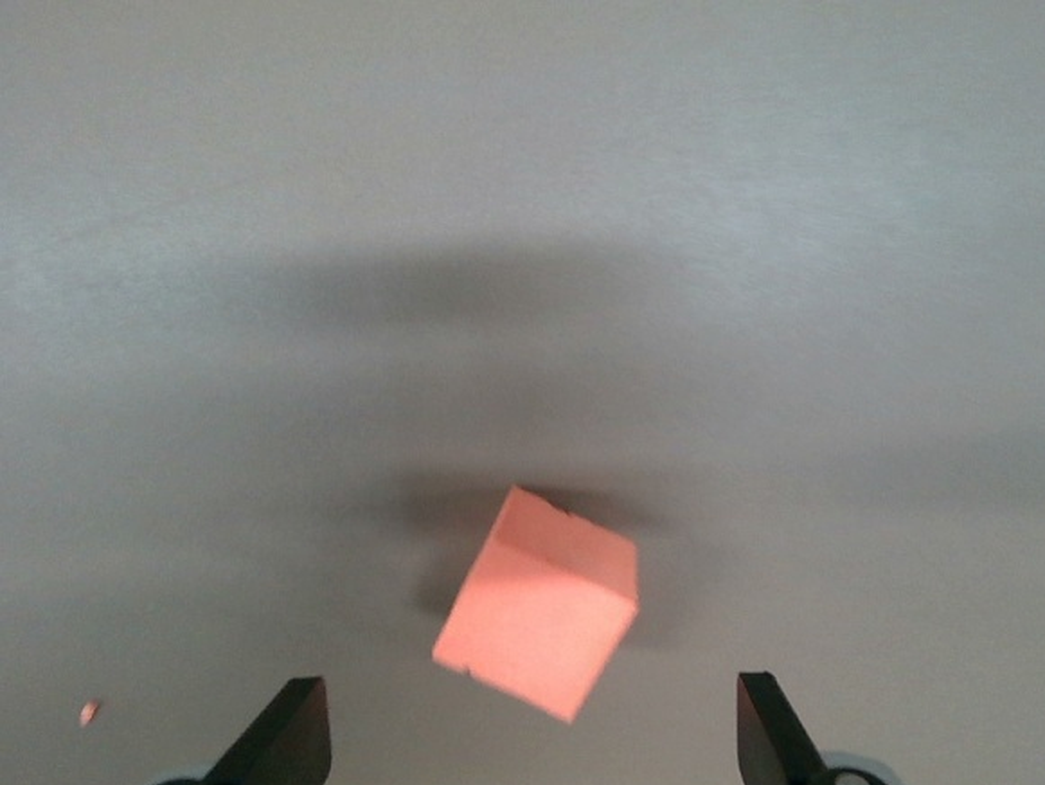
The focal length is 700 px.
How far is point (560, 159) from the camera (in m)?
0.291
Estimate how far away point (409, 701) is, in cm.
36.3
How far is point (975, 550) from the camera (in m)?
0.326
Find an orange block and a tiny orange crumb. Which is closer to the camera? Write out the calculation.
Orange block: at (538, 627), depth ≈ 27.1 cm
Tiny orange crumb: at (90, 713), depth ≈ 37.4 cm
Compare the depths: 27.1 < 37.4
Closer: orange block
